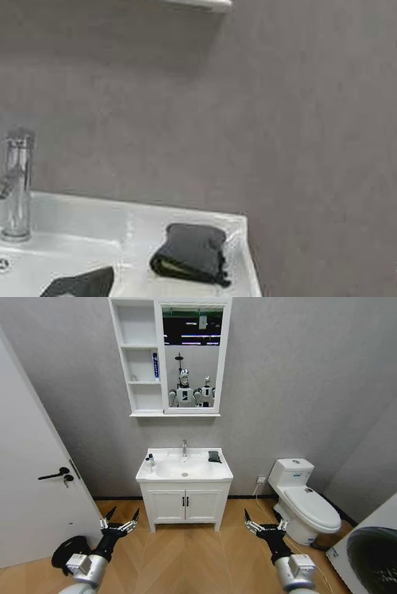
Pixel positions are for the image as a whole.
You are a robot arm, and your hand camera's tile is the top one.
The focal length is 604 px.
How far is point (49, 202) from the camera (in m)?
1.075
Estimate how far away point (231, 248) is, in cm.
103.8
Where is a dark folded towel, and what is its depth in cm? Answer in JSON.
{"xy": [190, 251], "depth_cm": 96.6}
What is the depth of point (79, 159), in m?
1.091
